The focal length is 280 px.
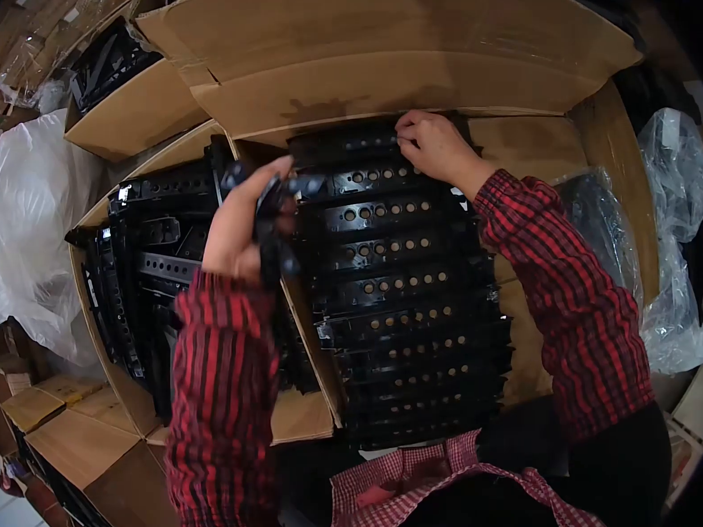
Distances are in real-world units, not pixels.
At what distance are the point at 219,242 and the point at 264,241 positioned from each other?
0.134 ft

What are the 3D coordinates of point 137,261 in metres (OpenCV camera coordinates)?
(-0.439, -0.006, 0.440)

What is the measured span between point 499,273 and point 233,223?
373 millimetres

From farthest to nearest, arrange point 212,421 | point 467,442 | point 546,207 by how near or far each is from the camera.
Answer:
point 467,442 → point 546,207 → point 212,421

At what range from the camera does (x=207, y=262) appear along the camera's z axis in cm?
22.0

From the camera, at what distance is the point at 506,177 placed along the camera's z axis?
0.252 meters

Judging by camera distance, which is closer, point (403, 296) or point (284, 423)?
point (403, 296)

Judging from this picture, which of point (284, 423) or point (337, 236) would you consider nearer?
point (337, 236)

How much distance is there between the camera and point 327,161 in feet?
1.257

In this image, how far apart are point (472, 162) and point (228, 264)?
0.902ft

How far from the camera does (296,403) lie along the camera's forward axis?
0.546m

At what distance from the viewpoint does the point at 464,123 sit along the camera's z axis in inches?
14.66

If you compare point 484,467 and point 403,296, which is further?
point 403,296

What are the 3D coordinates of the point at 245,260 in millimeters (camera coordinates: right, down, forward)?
(-93, -3, 229)

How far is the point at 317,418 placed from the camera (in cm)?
46.1

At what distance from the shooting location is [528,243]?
234mm

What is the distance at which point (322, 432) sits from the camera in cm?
40.9

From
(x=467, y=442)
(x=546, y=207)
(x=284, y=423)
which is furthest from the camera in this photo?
(x=284, y=423)

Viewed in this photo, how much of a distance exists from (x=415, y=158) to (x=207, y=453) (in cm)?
38.8

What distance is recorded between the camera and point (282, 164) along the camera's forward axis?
24.5cm

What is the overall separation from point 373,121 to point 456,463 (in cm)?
61.2

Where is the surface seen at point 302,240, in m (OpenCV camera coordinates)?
(-0.070, -0.034, 0.394)

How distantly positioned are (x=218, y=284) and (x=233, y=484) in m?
0.177
